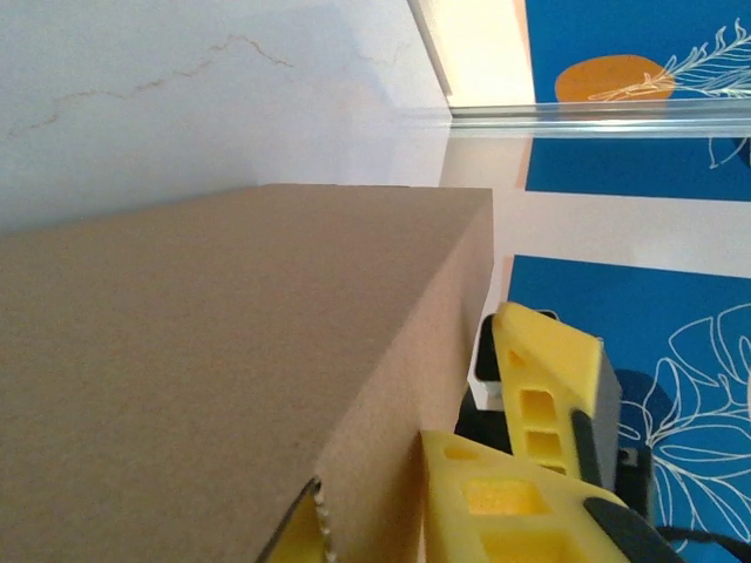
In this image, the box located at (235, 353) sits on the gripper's left.
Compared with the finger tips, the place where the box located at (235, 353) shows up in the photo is higher.
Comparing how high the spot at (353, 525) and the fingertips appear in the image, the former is lower.
